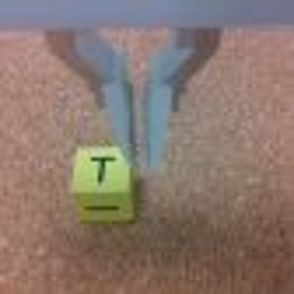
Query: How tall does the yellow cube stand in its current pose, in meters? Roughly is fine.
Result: 0.04 m
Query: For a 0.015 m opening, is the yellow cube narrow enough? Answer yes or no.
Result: no
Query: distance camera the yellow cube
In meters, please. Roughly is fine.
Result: 0.22 m
